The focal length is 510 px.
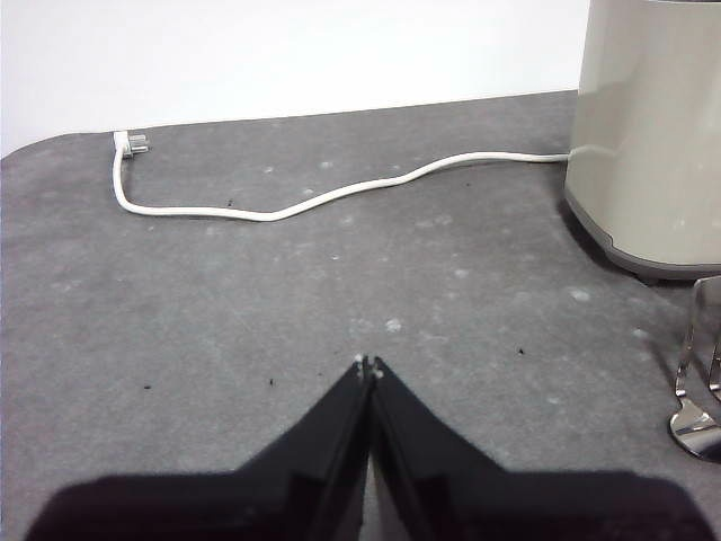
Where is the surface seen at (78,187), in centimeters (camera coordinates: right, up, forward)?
(-32.0, 9.2, 56.6)

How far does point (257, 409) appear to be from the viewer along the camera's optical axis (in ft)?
0.907

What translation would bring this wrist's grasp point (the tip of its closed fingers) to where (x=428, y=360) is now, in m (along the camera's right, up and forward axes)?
(0.035, -0.025, 0.165)

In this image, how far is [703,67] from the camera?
0.257 m

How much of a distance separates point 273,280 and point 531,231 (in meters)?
0.207

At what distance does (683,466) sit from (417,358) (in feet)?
0.447

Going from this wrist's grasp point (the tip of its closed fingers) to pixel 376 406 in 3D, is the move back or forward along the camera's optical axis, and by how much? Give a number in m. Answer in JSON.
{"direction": "back", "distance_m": 0.027}

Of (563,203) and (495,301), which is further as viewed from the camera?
(563,203)

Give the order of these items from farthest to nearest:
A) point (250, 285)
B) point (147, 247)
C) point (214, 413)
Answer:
point (147, 247) > point (250, 285) > point (214, 413)

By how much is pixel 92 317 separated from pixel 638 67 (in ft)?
1.245

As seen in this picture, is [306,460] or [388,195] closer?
[306,460]

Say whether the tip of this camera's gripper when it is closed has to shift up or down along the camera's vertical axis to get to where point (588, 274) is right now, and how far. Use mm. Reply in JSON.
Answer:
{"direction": "up", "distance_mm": 25}

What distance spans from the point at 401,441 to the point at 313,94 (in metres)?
0.705

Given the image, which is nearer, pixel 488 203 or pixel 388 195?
pixel 488 203

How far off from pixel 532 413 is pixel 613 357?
0.065 meters

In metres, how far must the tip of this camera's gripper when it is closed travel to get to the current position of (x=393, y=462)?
0.044

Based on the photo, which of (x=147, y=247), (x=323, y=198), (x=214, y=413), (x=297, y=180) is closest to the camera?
(x=214, y=413)

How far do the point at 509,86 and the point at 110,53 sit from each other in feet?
1.800

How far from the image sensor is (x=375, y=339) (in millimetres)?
315

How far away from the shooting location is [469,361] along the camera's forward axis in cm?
29.3

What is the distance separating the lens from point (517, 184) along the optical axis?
48.6 centimetres

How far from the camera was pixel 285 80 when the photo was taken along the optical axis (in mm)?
716

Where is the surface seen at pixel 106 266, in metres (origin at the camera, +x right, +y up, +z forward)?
(-0.213, 0.004, 0.417)

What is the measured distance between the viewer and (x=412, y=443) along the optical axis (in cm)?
8.7

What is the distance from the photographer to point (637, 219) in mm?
315

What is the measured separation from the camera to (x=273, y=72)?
70.9 cm

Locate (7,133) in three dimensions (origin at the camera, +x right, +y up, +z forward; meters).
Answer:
(-0.511, 0.195, 0.723)
